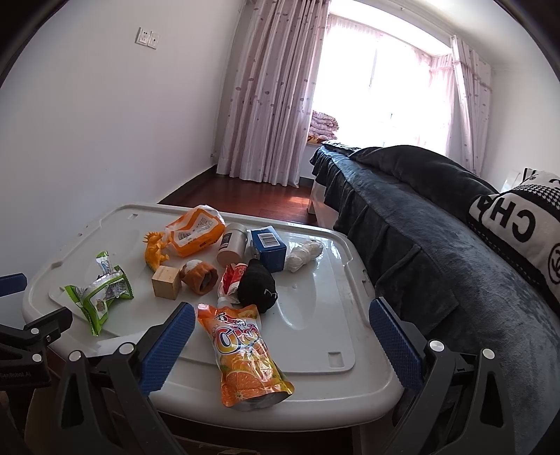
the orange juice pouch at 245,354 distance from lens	0.19m.
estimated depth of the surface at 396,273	0.31m.
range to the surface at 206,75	1.18m.
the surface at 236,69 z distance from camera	1.48m.
